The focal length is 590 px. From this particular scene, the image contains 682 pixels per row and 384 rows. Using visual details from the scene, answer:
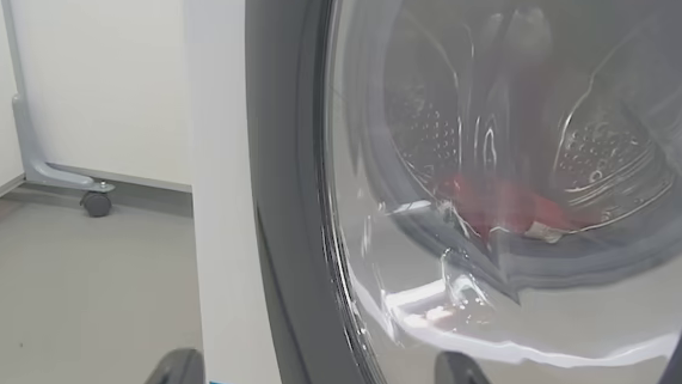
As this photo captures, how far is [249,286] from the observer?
50.5 centimetres

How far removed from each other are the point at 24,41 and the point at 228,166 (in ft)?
2.668

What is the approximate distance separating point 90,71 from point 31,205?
1.057ft

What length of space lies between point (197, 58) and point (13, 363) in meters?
0.572

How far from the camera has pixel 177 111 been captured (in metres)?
1.078

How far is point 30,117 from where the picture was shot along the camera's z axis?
1138mm

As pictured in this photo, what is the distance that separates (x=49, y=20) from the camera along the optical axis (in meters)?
1.050

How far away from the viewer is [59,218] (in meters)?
1.142

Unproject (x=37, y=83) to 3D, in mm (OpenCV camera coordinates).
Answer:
(-567, -200, 1103)

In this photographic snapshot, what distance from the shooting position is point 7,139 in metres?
1.107

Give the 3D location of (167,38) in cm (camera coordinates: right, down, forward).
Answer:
(-29.5, -25.5, 102.4)

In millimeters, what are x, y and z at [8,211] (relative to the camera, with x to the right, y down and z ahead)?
(-670, 40, 1157)

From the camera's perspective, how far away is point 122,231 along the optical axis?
1.111 metres

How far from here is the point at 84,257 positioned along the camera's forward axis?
3.322 feet

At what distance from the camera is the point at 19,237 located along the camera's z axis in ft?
3.480
